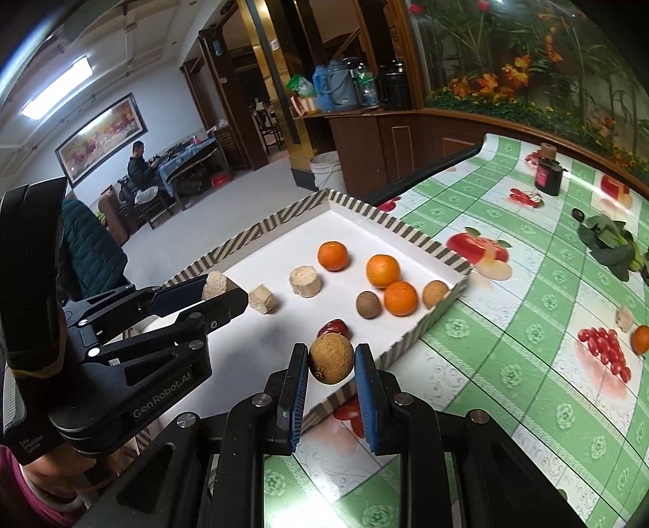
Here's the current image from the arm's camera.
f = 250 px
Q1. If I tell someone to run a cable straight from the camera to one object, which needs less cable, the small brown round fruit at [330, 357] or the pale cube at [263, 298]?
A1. the small brown round fruit

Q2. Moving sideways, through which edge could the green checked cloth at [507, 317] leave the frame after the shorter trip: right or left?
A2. right

